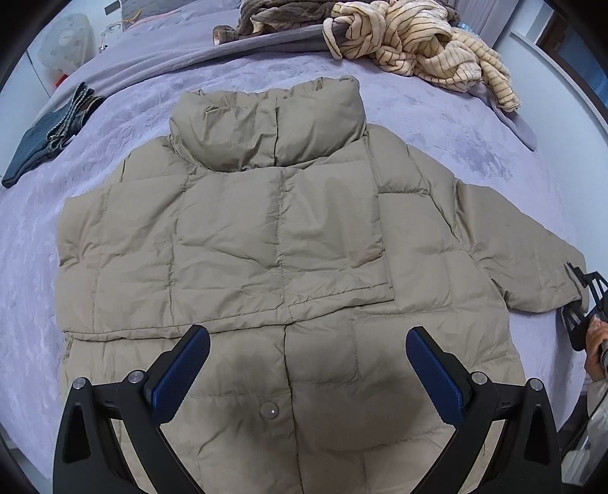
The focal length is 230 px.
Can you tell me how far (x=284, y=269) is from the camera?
0.20 m

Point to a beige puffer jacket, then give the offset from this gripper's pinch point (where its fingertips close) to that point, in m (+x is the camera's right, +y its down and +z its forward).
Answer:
(281, 236), offset (-0.021, -0.056, 0.072)

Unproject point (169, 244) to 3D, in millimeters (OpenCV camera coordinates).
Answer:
(-126, -15, 192)

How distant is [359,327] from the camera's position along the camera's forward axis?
18.6 cm

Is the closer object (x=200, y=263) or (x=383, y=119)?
(x=200, y=263)

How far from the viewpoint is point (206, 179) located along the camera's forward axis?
220 mm

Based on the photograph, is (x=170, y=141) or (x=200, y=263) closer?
(x=200, y=263)

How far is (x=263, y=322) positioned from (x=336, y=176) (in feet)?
0.48

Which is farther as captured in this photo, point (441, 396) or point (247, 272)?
point (247, 272)

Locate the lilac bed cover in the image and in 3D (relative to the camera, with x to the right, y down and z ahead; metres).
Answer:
(474,125), at (0.354, -0.281, 0.337)

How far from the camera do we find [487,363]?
0.17 meters

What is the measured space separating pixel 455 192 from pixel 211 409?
33.8 centimetres

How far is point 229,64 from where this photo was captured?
13.70 inches

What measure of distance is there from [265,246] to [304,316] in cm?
6.7

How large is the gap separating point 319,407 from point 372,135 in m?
0.29

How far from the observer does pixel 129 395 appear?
5.2 cm

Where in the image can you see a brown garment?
(274, 15)

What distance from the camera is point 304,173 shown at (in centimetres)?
22.4

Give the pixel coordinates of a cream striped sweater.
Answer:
(418, 41)

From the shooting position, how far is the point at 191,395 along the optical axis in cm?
16.2

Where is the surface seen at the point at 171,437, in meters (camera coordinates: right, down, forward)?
(-0.120, 0.159, 0.140)
